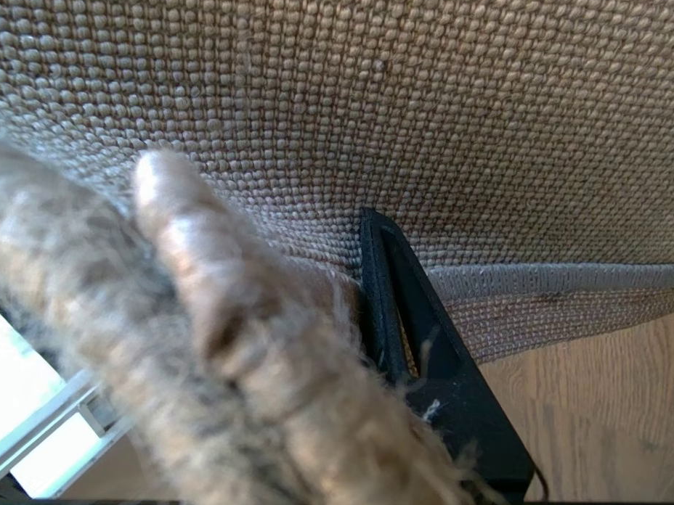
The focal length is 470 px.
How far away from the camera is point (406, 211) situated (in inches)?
5.06

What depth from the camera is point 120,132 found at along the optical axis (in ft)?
0.326

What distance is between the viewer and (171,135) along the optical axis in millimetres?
104

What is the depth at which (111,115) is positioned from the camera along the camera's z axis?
9.8 centimetres
